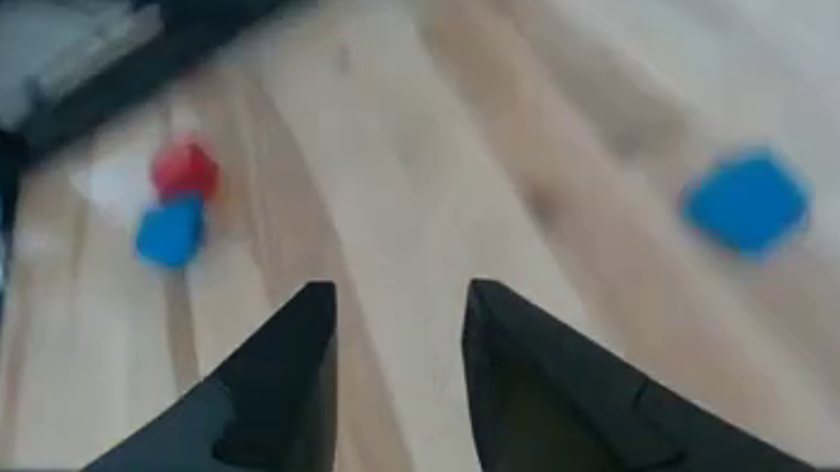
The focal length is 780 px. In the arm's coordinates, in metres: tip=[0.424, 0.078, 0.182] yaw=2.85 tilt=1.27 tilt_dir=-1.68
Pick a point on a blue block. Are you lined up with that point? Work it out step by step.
Blue block: pixel (745, 202)
Spot straight below the gripper: below the picture
Offset right in the picture: about 0.069 m
Offset up in the picture: about 0.144 m
Picture right, in the arm's axes = (cos(yaw), sin(yaw)) = (cos(2.85), sin(2.85)) = (-0.958, 0.287)
Picture up, in the arm's axes = (-sin(yaw), cos(yaw)) = (-0.287, -0.958)
Move = offset right * picture right + offset up * picture up = 0.069 * (-0.958, 0.287) + 0.144 * (-0.287, -0.958) = (-0.107, -0.118) m
New position = tip + move = (0.424, 0.078) + (-0.107, -0.118) = (0.317, -0.040) m
Length of the move = sqrt((-0.107)^2 + (-0.118)^2) = 0.159 m
Lined up (within 0.02 m)? 0.159 >= 0.02, so no
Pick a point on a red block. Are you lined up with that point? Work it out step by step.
Red block: pixel (183, 171)
Spot straight below the gripper: below the picture
Offset right in the picture: about -0.195 m
Offset up in the picture: about 0.290 m
Picture right, in the arm's axes = (cos(yaw), sin(yaw)) = (cos(2.85), sin(2.85)) = (-0.958, 0.287)
Picture up, in the arm's axes = (-sin(yaw), cos(yaw)) = (-0.287, -0.958)
Move = offset right * picture right + offset up * picture up = -0.195 * (-0.958, 0.287) + 0.290 * (-0.287, -0.958) = (0.104, -0.334) m
New position = tip + move = (0.424, 0.078) + (0.104, -0.334) = (0.528, -0.256) m
Length of the move = sqrt(0.104^2 + (-0.334)^2) = 0.350 m
Lined up (within 0.02 m)? 0.350 >= 0.02, so no
